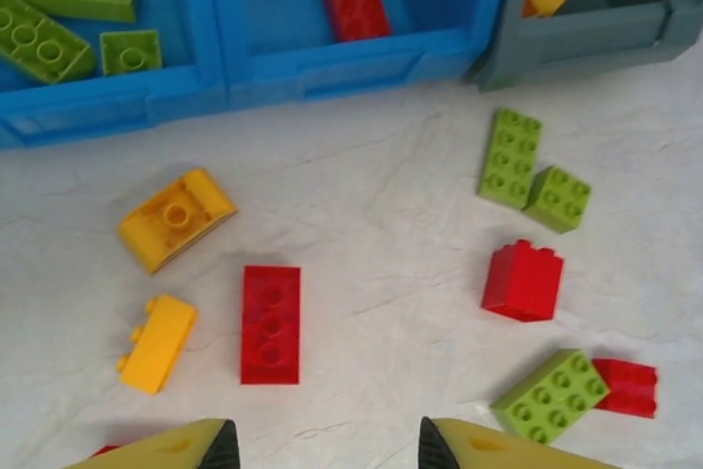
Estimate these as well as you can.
Consider the green brick at column 549, row 394. Is the red brick at column 270, row 323 to its right or its left in the image?
left
which direction does the yellow brick at column 158, row 343 need to go to line up with the gripper, right or left as seen in the picture?
right
is the red block at column 522, row 281 left or right of the red brick at column 270, row 323 in this picture?
right
